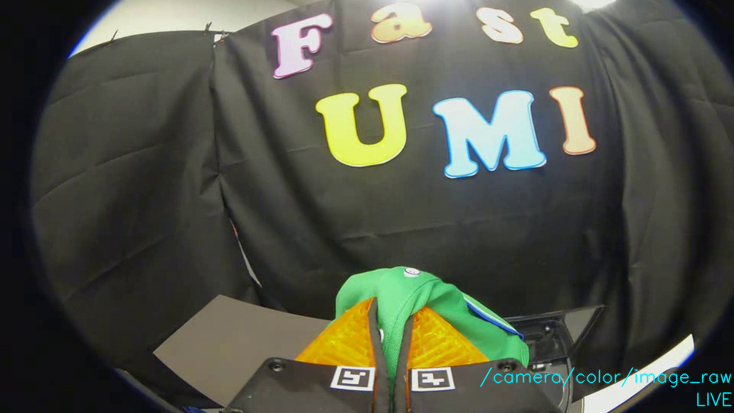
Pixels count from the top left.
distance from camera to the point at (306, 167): 89.0 cm.
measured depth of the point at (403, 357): 8.0 cm.
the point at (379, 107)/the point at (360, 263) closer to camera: The point at (379, 107).
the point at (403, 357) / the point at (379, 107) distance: 83.9 cm.
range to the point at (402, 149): 80.8 cm.
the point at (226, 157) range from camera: 91.5 cm.
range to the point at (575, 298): 79.0 cm.
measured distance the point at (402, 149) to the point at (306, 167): 36.1 cm.
